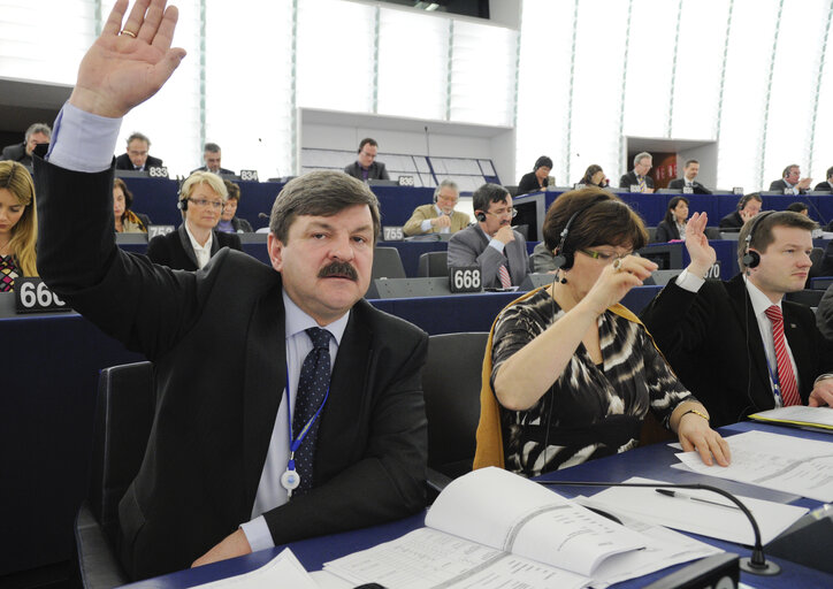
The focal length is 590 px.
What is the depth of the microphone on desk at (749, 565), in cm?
78.4
